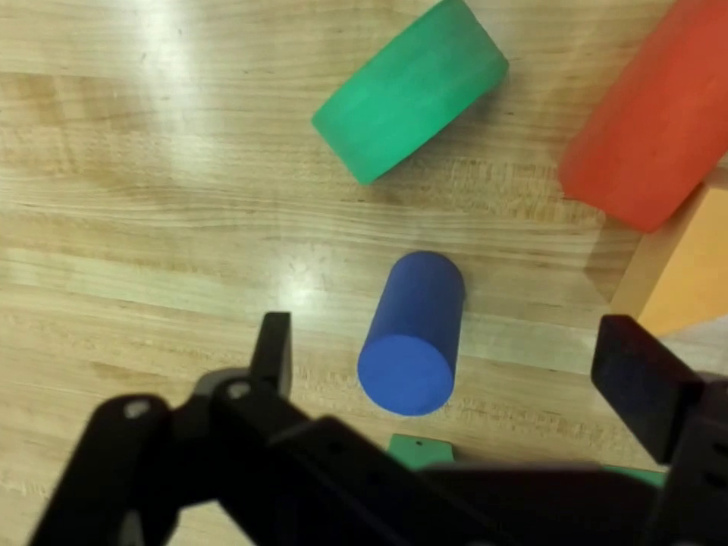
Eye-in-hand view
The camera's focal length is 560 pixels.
What's farther from the viewpoint: the point at (205, 423) or the point at (107, 177)? the point at (107, 177)
Find the depth of the point at (469, 433). Answer in cm. Round it. Say it as you would aloud. thirty-two centimetres
is the point at (462, 487) behind the point at (589, 125) depth-wise
Write 1 for yes and 0 for no. 0
Need to know if the point at (223, 403) is further from the camera than the point at (86, 185). Write 1 for yes and 0 for no. 0
Find the distance between the point at (205, 423) and the point at (107, 177). Answer in cm. Round it. Say it as you would aloud. twenty-four centimetres
how far away is the point at (589, 125) from the point at (462, 487)
Answer in cm. Round it. Say it as you would aloud. eighteen centimetres
How far apart, point to point, are the point at (86, 185) and the point at (469, 433), in cm? Round it. Say it as you would aloud. twenty-six centimetres
